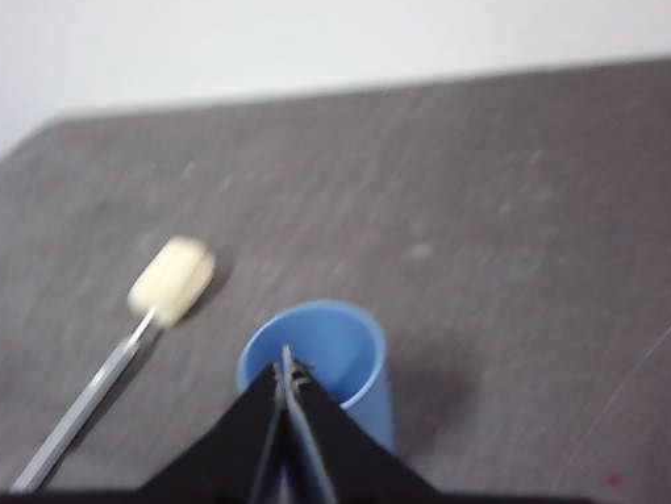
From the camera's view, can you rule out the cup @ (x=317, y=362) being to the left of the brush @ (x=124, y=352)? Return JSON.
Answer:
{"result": "yes"}
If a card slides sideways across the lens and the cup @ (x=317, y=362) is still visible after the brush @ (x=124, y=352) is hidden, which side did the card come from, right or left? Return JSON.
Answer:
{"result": "left"}
